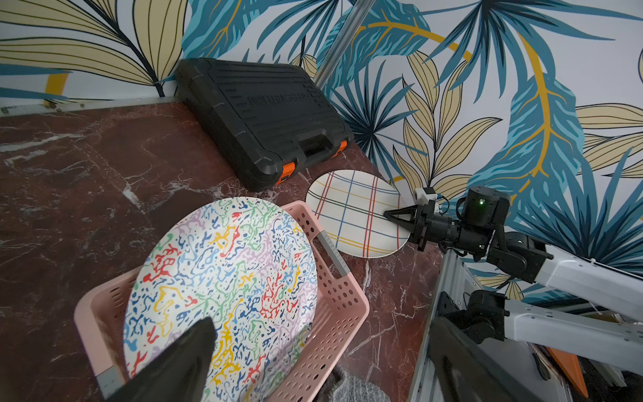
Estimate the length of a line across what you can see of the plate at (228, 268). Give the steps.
Actual size ~ 25.1 cm
Opposite edges: (141, 268), (311, 327)
Size in the image = sqrt((311 - 141)**2 + (327 - 268)**2) = 180 px
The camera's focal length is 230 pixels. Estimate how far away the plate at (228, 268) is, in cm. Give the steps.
Distance from the camera = focal length * actual size / size in the image = 230 * 25.1 / 180 = 32.1 cm
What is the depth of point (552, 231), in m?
0.623
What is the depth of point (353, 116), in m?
0.834
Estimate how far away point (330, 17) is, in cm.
65.1
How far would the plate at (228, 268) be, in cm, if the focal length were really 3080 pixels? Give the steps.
Distance from the camera = focal length * actual size / size in the image = 3080 * 25.1 / 180 = 429.5 cm
